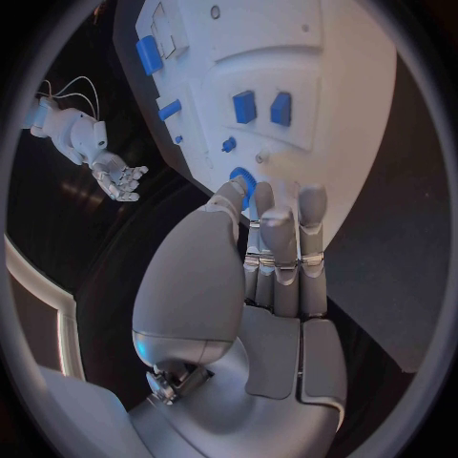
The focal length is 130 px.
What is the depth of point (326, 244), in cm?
14.9
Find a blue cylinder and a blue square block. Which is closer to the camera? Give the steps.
Blue cylinder: at (174, 107), depth ≈ 16.3 cm
Blue square block: at (243, 102), depth ≈ 8.9 cm
Depths: 8.9 < 16.3
Answer: blue square block
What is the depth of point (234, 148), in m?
0.168
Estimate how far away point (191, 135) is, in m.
0.212
